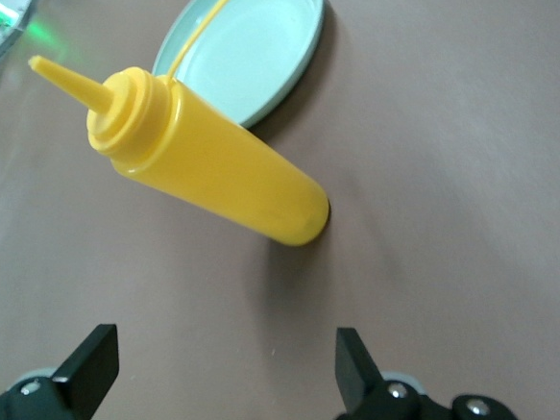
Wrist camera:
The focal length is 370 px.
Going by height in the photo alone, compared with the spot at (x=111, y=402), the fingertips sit higher.
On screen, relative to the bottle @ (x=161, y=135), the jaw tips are lower.
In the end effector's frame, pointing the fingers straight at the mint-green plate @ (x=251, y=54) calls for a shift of 0.9 centimetres to the right and 17.2 centimetres up.
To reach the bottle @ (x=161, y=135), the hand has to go left.
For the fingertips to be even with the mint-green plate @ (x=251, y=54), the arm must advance 19.8 centimetres.
